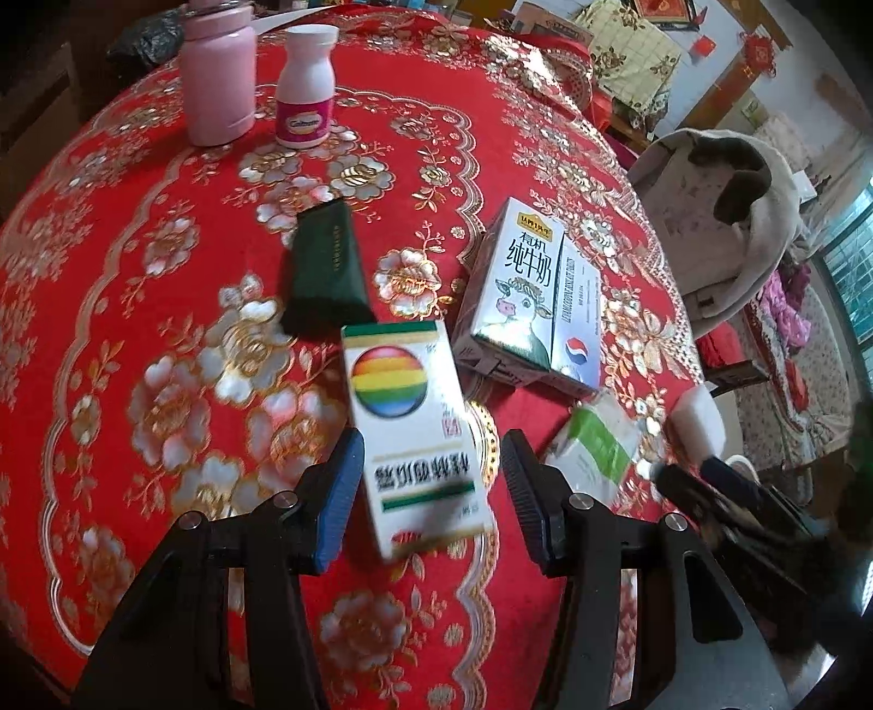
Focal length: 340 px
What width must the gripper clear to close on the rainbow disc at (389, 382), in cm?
3.3 cm
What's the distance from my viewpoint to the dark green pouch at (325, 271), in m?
0.161 m
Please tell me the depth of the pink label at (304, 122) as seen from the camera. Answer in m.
0.204 m
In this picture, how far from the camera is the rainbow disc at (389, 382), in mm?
144 mm
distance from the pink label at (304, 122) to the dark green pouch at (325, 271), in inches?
6.1 in
